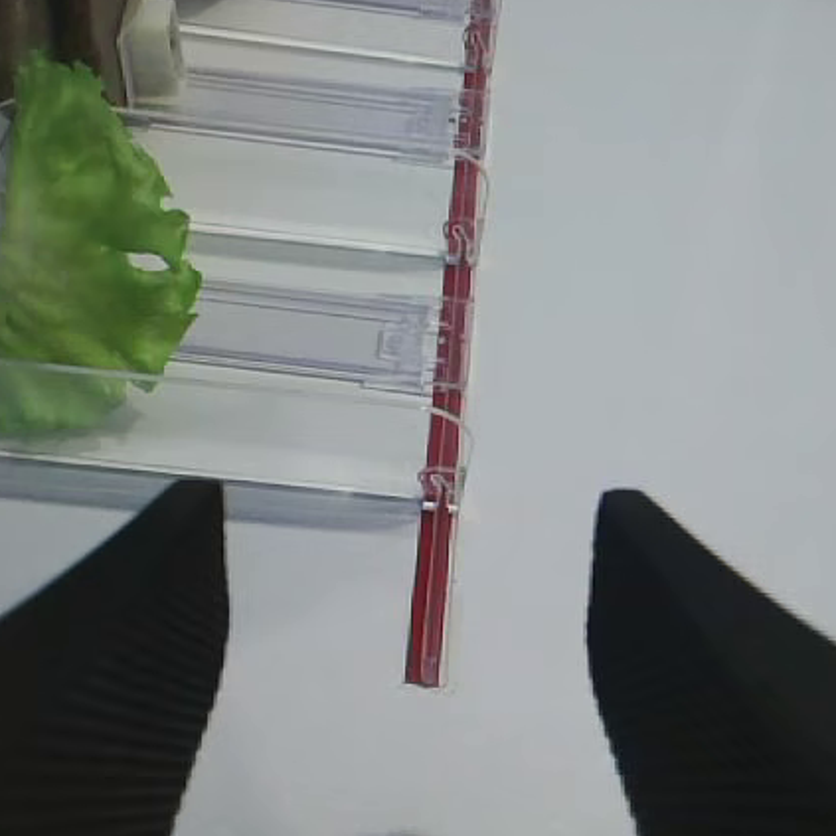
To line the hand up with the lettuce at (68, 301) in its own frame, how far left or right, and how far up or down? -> left by 11 cm and down by 3 cm
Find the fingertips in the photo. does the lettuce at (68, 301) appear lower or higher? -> higher
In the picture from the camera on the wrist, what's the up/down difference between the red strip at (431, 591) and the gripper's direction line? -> down by 11 cm
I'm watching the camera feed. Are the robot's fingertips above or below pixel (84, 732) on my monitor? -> above
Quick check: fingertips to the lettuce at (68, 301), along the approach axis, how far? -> 17 cm
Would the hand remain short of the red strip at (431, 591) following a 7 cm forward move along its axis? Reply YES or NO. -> YES
